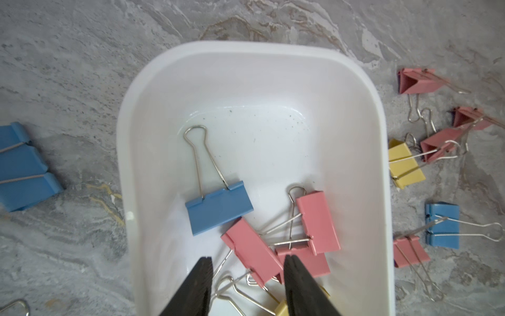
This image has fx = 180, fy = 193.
Give me the longest visible dimension of the pink clip at (241, 238). Use a full sentence. The longest side of the pink clip at (241, 238) is approximately 5.1 centimeters.
How far should the jaws open to grab the pink clip at (241, 238)? Use a full sentence. The real width of the pink clip at (241, 238) is roughly 2.5 centimeters.
Which of the yellow clip at (400, 168) or the pink clip at (241, 238) is the shorter distance from the camera? Use a full sentence. Between the yellow clip at (400, 168) and the pink clip at (241, 238), the one more in the foreground is the pink clip.
